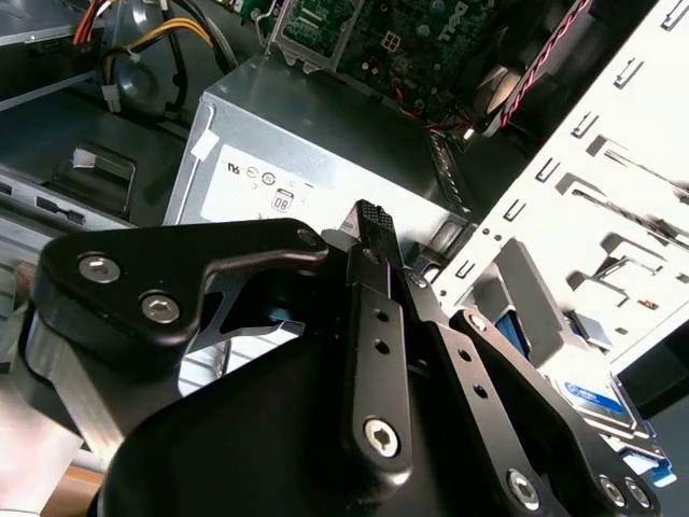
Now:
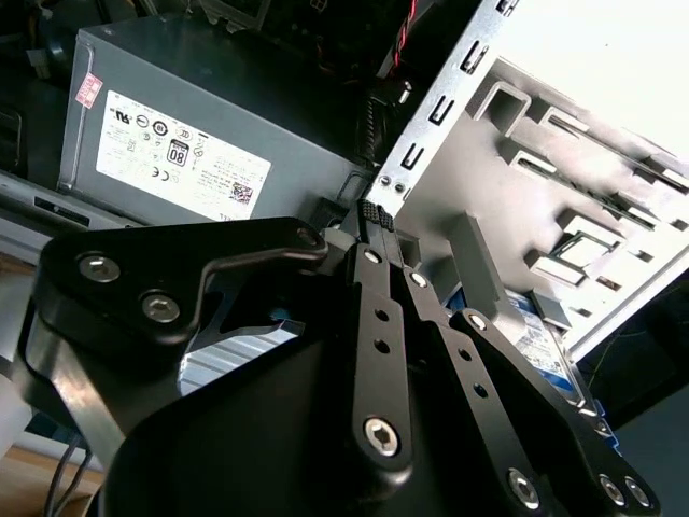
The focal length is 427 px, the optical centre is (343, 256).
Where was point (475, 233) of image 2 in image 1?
[526, 258]
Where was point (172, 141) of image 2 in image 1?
[278, 190]
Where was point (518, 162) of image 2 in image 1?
[572, 192]
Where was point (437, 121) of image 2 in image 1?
[542, 179]
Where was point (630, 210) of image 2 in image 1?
[677, 237]
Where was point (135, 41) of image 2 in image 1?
[246, 96]
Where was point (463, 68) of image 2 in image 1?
[573, 134]
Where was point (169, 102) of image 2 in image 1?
[279, 155]
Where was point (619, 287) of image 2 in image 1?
[657, 307]
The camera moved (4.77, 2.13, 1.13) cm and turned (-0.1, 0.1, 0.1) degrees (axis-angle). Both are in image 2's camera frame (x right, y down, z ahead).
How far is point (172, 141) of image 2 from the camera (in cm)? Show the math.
Match in image 1: (278, 190)
Lens distortion: small
Without the rotation = (278, 190) rotated by (0.1, -0.1, -0.1) degrees = (277, 189)
Disparity in x = 277 - 172 = 105 px
Pixels from centre = 277 - 343 = -66 px
Depth = (focal length * move right - pixels from centre * move ahead) / disparity = (427 * 4.77 - (-66) * 1.13) / 105 = (2036.79 - (-74.58)) / 105 = 2111.37 / 105 = 20.1 cm
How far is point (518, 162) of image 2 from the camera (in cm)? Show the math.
Match in image 1: (572, 192)
Lens distortion: small
Without the rotation = (572, 192) rotated by (0.1, -0.1, -0.1) degrees = (571, 191)
Disparity in x = 571 - 518 = 53 px
Pixels from centre = 571 - 343 = 228 px
Depth = (focal length * move right - pixels from centre * move ahead) / disparity = (427 * 4.77 - 228 * 1.13) / 53 = (2036.79 - 257.64) / 53 = 1779.15 / 53 = 33.6 cm
